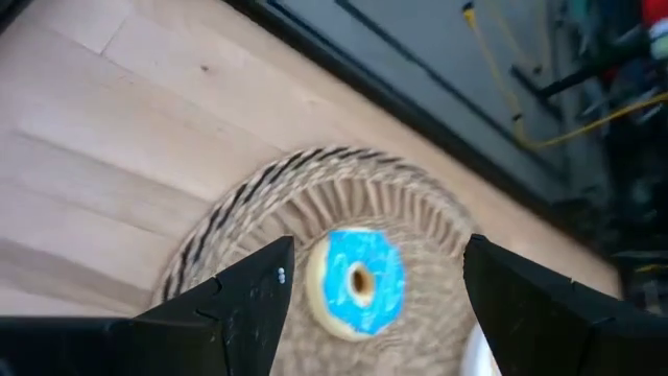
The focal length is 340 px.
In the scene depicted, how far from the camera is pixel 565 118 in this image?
268.7 centimetres

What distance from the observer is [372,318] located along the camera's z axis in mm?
237

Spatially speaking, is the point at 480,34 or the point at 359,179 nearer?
the point at 359,179

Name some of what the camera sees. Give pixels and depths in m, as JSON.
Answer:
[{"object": "wicker mat", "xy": [251, 226], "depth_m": 0.227}]

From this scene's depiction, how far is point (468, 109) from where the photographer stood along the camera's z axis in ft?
6.312

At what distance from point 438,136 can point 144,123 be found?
29.0cm

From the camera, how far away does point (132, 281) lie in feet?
0.608

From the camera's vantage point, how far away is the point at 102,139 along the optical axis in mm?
193

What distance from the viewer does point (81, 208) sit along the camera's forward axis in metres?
0.180

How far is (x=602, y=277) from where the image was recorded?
57.0 cm

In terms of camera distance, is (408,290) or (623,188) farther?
(623,188)

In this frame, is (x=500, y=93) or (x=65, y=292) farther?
(x=500, y=93)

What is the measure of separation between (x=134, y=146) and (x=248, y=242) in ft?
0.298

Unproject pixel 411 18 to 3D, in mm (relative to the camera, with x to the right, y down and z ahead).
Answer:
(409, -947, 1836)

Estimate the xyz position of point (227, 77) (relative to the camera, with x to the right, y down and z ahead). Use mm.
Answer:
(-80, -83, 246)

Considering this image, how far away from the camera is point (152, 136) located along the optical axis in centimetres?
20.9

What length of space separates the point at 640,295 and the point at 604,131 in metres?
2.862

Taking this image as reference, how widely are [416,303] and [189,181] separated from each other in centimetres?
21.9
